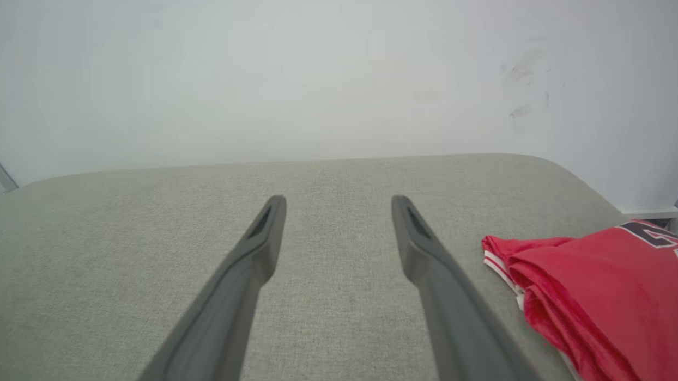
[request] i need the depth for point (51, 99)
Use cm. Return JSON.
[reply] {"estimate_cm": 63.1}
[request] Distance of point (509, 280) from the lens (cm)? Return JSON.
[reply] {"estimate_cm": 24.2}
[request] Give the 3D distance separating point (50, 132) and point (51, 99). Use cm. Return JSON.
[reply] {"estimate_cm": 10.7}
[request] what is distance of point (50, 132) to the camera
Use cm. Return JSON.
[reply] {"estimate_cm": 68.3}
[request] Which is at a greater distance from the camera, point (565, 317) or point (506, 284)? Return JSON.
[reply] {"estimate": "point (506, 284)"}
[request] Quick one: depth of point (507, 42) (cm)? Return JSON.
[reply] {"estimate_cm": 50.6}
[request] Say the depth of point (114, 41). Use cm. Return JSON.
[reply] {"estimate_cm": 54.7}
